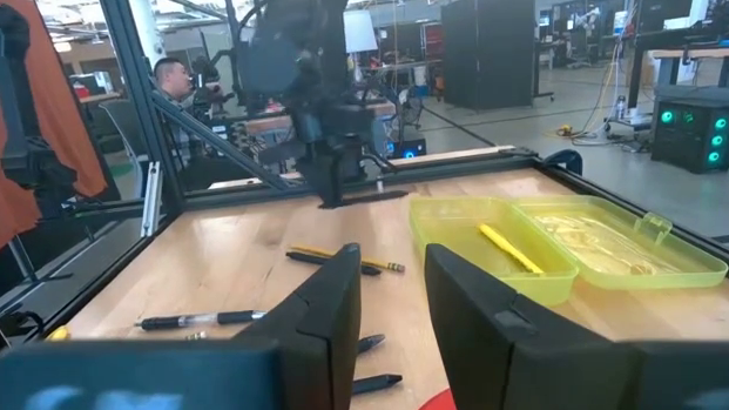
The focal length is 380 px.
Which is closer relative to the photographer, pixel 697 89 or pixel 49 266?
pixel 49 266

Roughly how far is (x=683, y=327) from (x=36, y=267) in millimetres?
3159

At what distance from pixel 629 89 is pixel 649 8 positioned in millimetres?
751

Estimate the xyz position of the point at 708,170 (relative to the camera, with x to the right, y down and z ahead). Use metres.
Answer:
(2.646, -0.262, 2.880)

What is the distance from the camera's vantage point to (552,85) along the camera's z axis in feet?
16.240

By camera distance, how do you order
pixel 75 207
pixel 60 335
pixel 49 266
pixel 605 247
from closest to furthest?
1. pixel 60 335
2. pixel 605 247
3. pixel 75 207
4. pixel 49 266

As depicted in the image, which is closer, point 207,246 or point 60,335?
point 60,335

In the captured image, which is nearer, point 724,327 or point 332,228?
point 724,327

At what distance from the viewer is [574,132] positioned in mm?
4026

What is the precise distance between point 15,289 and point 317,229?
2607mm

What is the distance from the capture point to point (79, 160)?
2525mm

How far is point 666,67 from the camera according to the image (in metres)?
3.515

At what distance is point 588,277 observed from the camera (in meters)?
0.376

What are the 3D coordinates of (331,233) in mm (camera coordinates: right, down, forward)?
(-51, 43, 580)

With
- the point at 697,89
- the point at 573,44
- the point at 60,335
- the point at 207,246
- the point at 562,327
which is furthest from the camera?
the point at 573,44

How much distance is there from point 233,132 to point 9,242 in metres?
1.520

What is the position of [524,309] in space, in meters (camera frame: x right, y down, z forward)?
(0.028, 0.018, 0.066)

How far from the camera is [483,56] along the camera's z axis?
4.958m

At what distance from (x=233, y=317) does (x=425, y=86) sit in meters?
5.062

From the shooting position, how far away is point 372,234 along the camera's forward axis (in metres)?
0.559

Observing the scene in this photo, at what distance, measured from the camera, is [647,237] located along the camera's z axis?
0.449 metres

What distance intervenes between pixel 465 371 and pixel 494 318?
0.74 inches

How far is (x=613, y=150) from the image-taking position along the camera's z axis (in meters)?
3.605
